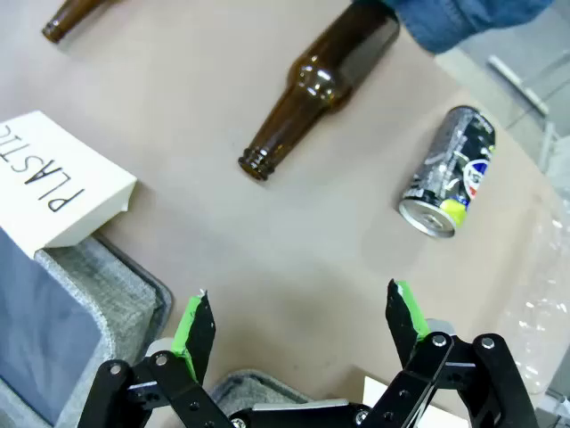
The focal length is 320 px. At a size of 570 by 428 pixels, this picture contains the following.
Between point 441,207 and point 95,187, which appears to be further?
point 441,207

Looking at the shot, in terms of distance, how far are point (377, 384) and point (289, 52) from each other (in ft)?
0.954

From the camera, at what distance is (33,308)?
8.54 inches

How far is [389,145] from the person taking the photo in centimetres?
27.3

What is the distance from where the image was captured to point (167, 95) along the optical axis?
0.254 m

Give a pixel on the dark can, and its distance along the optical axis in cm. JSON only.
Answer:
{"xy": [447, 172], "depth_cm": 23.2}

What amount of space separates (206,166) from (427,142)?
200 millimetres

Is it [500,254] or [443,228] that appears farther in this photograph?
[500,254]

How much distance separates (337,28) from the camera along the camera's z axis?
233 mm

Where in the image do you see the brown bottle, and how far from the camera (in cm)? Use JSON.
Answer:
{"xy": [321, 85], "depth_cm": 22.6}

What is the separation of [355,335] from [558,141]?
193.1cm

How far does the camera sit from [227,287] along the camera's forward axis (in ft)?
0.805

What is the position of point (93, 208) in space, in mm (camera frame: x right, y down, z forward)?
(-117, -7, 175)

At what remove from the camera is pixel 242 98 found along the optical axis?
262mm

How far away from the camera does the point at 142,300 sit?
199 millimetres

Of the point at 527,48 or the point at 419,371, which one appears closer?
the point at 419,371

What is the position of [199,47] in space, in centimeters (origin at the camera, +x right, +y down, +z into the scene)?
(-7.8, -15.8, 26.2)

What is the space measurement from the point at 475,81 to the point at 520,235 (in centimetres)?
144.2

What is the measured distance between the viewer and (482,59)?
134.6 centimetres
